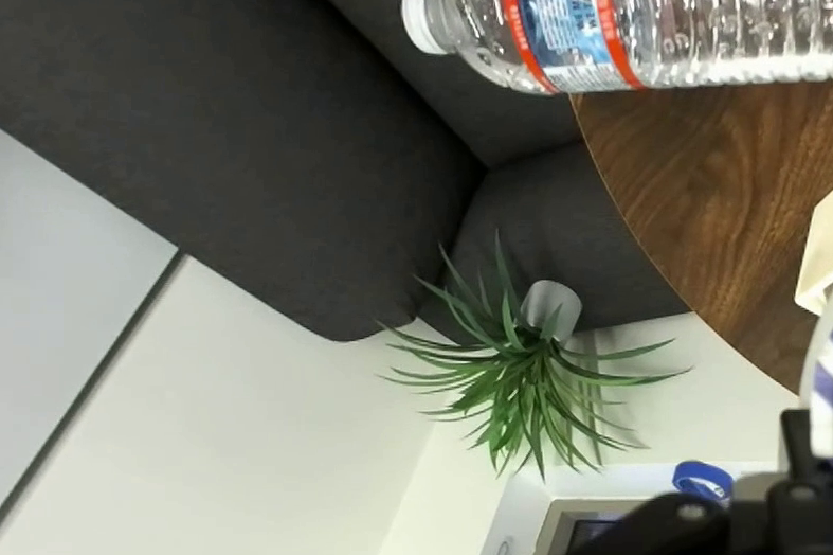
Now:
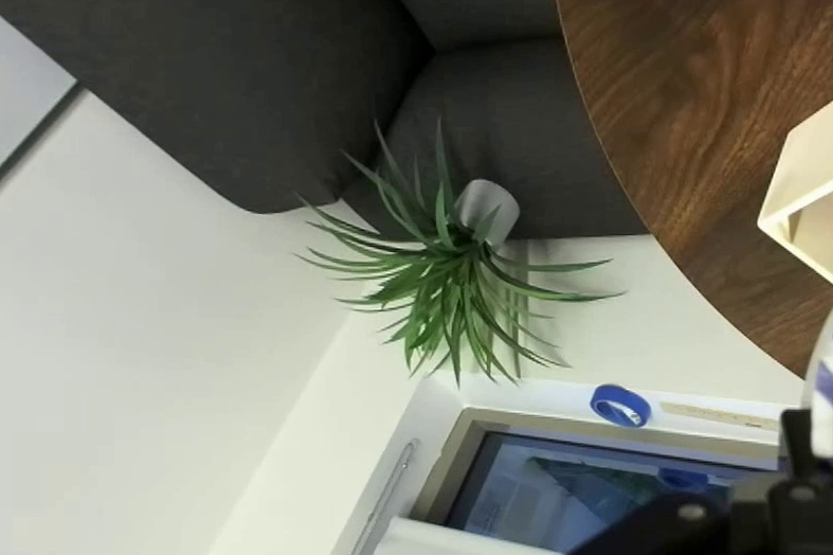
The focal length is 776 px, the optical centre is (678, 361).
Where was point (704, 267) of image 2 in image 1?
[756, 342]
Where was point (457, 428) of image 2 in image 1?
[548, 521]
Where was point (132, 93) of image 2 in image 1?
[225, 252]
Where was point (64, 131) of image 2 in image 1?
[170, 295]
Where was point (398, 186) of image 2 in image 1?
[466, 299]
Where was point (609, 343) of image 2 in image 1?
[682, 420]
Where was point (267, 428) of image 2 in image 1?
[370, 543]
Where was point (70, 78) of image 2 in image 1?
[172, 248]
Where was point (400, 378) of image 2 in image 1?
[488, 480]
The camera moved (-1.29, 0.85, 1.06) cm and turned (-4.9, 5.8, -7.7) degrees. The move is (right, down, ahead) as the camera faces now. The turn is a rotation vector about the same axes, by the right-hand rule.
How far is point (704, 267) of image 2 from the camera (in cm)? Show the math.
In image 1: (756, 342)
Lens distortion: small
Corrected for the turn = (756, 342) rotated by (4.9, -5.8, 7.7) degrees = (684, 281)
Disparity in x = 684 - 704 = -20 px
Pixels from centre = 684 - 678 = 6 px
Depth = (focal length * move right - pixels from centre * move ahead) / disparity = (776 * (-1.29) - 6 * 1.06) / (-20) = (-1001.04 - 6.36) / (-20) = -1007.4 / (-20) = 50.4 cm
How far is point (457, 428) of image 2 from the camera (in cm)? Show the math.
In image 1: (548, 521)
Lens distortion: small
Corrected for the turn = (548, 521) rotated by (4.9, -5.8, 7.7) degrees = (452, 432)
Disparity in x = 452 - 457 = -5 px, too small to triangulate
Depth ≈ 126.8 cm
